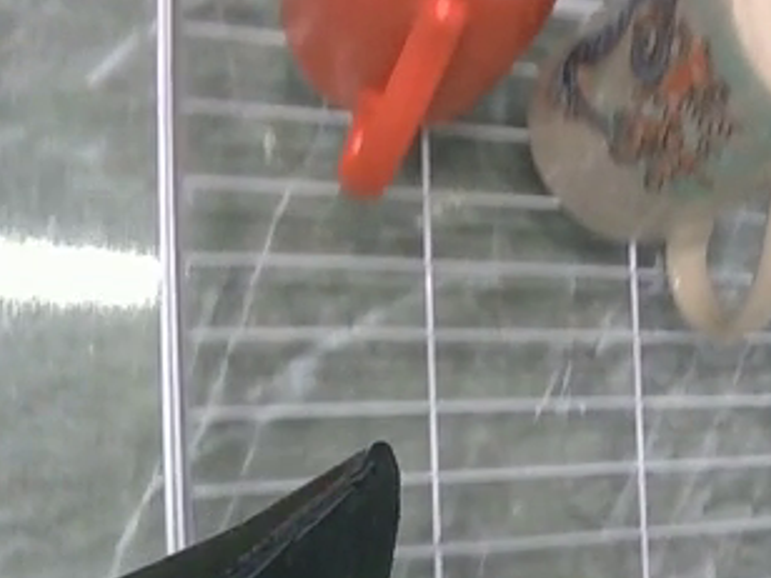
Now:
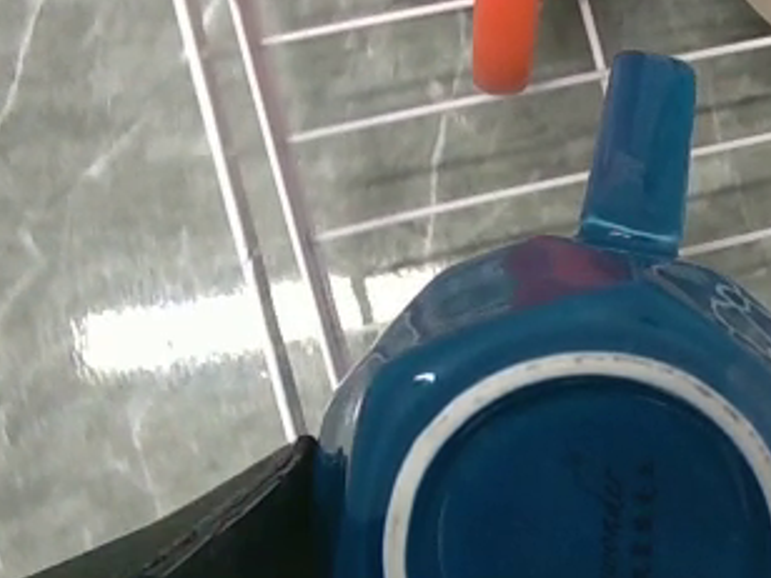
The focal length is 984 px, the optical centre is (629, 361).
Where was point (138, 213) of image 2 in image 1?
[16, 193]
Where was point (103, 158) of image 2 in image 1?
out of view
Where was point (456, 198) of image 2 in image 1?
[286, 249]
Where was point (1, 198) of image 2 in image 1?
out of view
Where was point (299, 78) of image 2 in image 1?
[182, 123]
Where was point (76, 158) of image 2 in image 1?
out of view
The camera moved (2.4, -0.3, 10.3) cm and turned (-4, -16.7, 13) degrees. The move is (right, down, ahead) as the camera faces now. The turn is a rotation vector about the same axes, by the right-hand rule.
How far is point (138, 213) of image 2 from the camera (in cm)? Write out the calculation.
Match in image 1: (16, 193)
Lens distortion: too large to triangulate
Depth by eye ≈ 28.7 cm
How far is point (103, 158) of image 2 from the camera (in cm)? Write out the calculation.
Match in image 1: out of view, so can't triangulate
Depth by eye ≈ 28.6 cm
